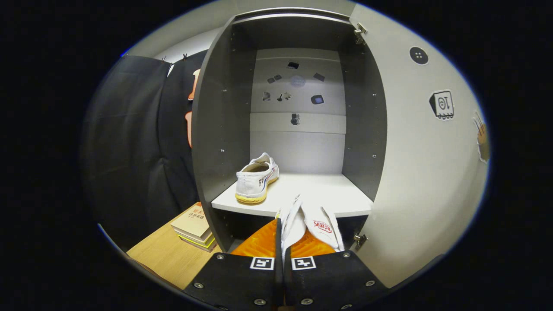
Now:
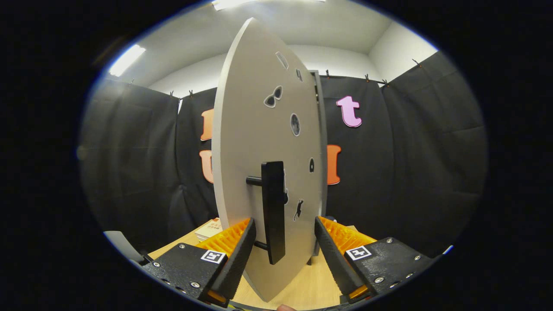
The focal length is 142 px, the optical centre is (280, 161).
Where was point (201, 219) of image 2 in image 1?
[186, 202]
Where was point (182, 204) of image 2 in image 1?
[163, 184]
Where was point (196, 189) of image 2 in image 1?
[180, 163]
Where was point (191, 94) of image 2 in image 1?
[184, 58]
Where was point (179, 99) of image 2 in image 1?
[171, 64]
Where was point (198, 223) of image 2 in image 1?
[182, 209]
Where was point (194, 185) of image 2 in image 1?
[177, 158]
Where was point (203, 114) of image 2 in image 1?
[194, 73]
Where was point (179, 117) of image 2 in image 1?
[167, 80]
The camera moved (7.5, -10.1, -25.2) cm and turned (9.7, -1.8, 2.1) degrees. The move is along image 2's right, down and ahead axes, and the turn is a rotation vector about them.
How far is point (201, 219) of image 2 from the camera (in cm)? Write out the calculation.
In image 1: (186, 202)
Lens distortion: too large to triangulate
Depth ~ 95.5 cm
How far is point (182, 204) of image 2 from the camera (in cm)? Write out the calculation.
In image 1: (163, 184)
Lens distortion: too large to triangulate
Depth ~ 92.0 cm
